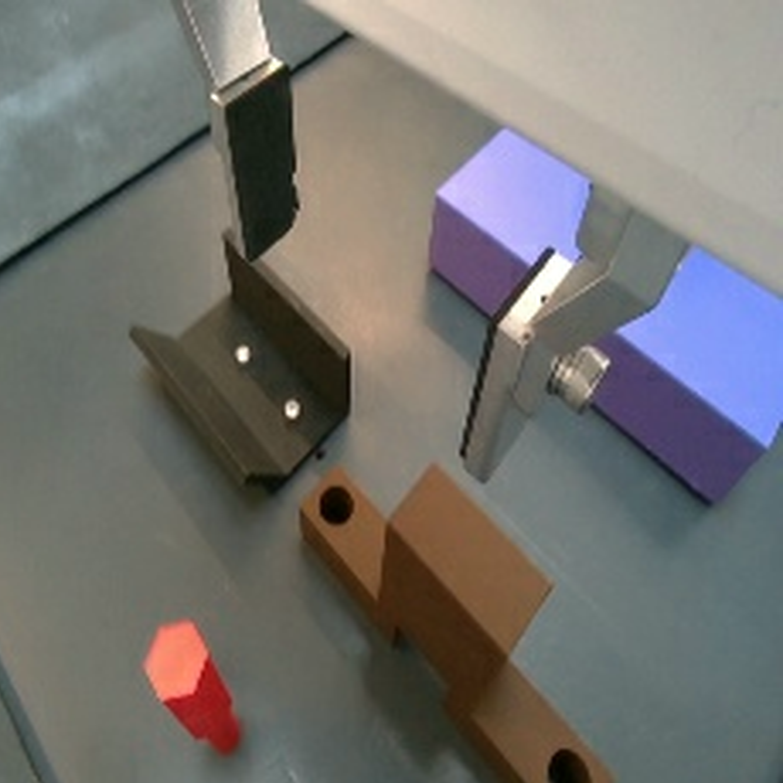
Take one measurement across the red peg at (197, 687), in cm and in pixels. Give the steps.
True size ≈ 2.3 cm
Edges: (164, 704), (219, 677)
Size in pixels = √((219 − 164)² + (704 − 677)²) = 61 px
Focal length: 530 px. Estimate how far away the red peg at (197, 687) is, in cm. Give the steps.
Depth = focal length × true size / size in pixels = 530 × 2.3 / 61 = 20.0 cm
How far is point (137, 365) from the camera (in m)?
0.379
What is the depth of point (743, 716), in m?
0.277
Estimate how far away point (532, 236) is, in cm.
35.5
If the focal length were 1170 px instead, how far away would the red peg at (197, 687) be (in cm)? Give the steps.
Depth = focal length × true size / size in pixels = 1170 × 2.3 / 61 = 44.1 cm
